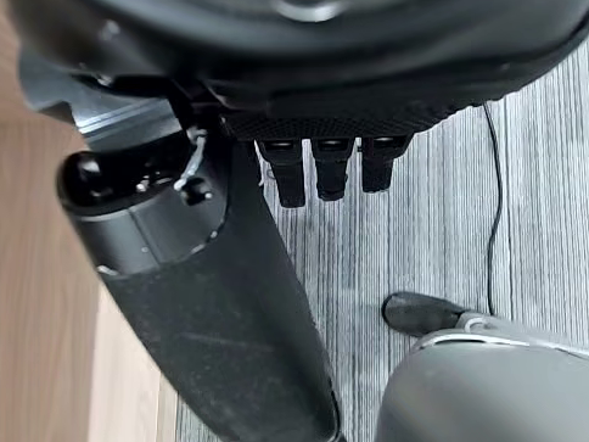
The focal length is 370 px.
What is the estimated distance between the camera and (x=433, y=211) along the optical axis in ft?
1.915

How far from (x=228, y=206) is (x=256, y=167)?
16 mm

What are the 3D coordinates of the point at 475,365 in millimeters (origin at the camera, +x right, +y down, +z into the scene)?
(84, 67, 169)

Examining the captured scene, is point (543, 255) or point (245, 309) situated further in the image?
point (543, 255)

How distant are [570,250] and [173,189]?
660mm

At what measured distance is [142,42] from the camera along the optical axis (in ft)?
0.164

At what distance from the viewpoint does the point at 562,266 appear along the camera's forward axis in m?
0.553

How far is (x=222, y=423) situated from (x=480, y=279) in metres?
0.562

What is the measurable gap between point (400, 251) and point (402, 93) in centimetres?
54.6

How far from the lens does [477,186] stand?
0.582 metres

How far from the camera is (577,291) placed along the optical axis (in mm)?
547

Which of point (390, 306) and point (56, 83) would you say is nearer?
point (56, 83)

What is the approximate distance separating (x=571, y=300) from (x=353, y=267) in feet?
1.064

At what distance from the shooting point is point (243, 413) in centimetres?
9.1

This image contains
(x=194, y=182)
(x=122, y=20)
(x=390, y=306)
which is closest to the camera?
(x=122, y=20)

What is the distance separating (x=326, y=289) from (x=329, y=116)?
21.05 inches

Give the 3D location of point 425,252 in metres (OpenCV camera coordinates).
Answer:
(0.206, 0.050, 0.577)

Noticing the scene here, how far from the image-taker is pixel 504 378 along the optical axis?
158mm

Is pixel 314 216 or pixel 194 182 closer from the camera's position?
pixel 194 182

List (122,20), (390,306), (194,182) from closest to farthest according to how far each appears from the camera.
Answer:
(122,20) < (194,182) < (390,306)

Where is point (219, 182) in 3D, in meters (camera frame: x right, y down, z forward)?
(-0.014, -0.007, 0.070)

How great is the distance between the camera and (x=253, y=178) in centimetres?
8.1

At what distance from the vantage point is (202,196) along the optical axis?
0.223 ft
